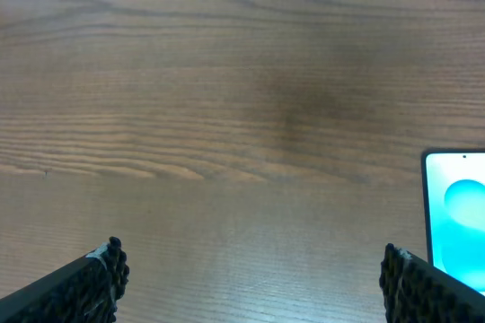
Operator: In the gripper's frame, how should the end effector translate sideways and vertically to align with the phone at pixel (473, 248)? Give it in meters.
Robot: right 0.203 meters and down 0.117 meters
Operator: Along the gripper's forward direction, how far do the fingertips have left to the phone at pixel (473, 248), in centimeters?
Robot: about 13.5 centimeters
